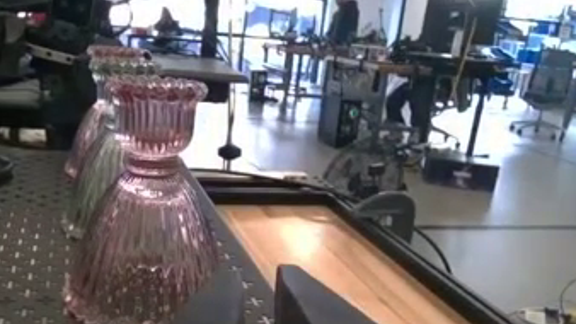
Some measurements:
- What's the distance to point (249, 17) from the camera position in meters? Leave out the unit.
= 5.70
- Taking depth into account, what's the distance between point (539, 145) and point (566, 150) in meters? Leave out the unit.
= 0.25
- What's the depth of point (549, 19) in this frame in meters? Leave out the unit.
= 5.94
